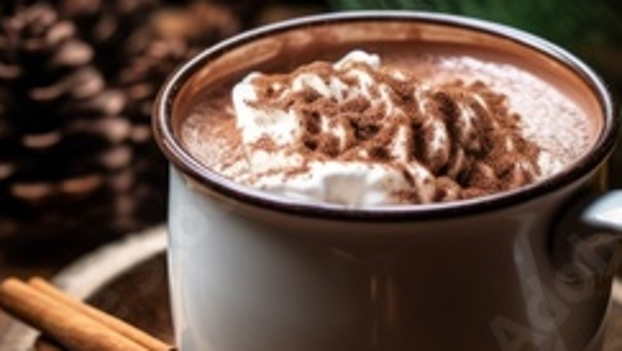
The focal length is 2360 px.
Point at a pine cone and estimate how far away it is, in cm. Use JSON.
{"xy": [39, 121], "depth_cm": 59.4}
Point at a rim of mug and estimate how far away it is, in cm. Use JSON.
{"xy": [392, 208], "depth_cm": 42.1}
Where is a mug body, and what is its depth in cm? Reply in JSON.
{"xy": [382, 306], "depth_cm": 42.6}
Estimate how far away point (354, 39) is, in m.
0.511
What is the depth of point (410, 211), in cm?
42.0
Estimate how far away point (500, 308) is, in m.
0.431
